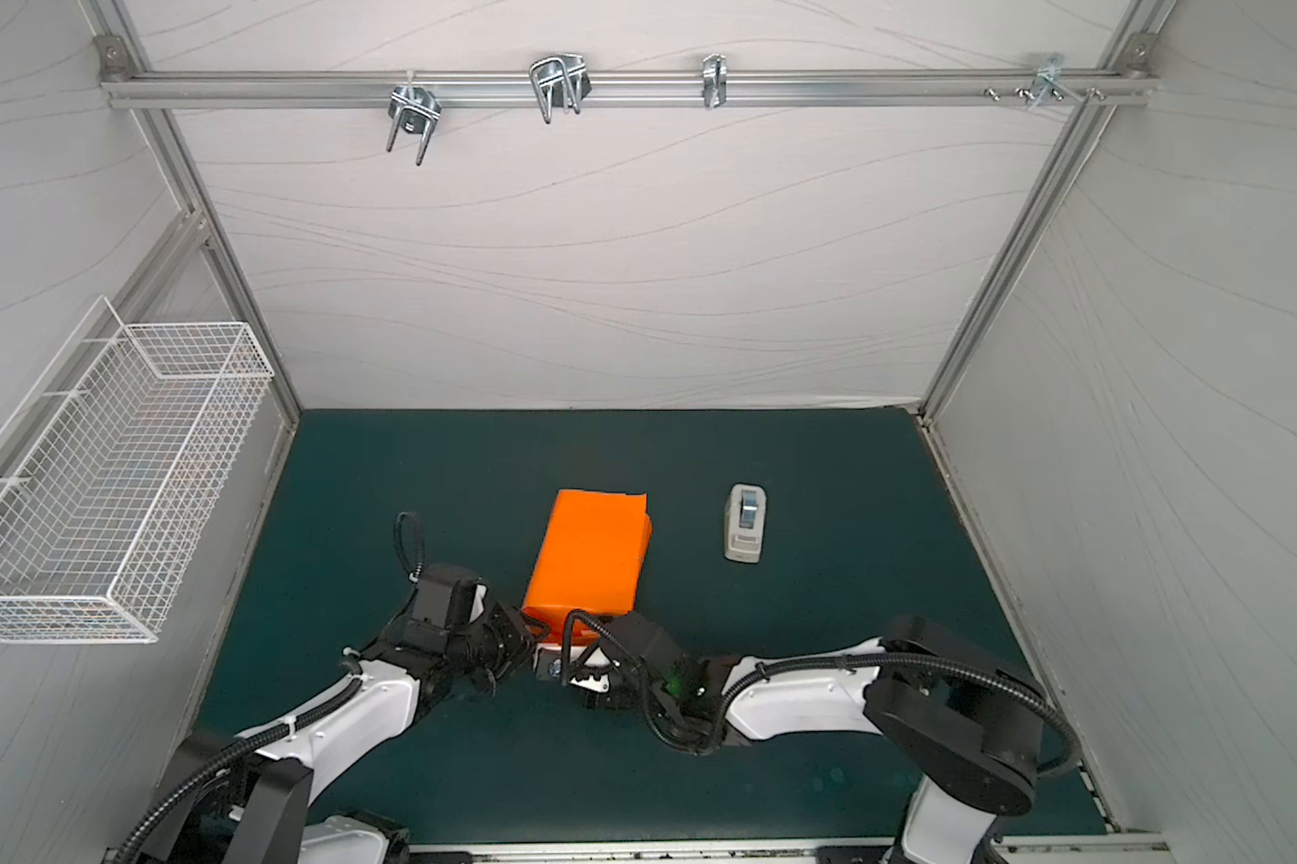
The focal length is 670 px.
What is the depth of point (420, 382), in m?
1.233
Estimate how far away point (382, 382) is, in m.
1.226
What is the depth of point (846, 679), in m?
0.535
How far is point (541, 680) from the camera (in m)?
0.756
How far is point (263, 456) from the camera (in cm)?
120.6
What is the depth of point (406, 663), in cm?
64.5
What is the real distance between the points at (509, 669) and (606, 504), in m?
0.314
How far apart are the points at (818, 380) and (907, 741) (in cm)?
87.1
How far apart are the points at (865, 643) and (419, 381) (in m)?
0.925
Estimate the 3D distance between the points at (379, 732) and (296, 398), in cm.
83.6
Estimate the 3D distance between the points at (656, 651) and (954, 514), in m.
0.697
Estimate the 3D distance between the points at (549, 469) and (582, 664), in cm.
49.0
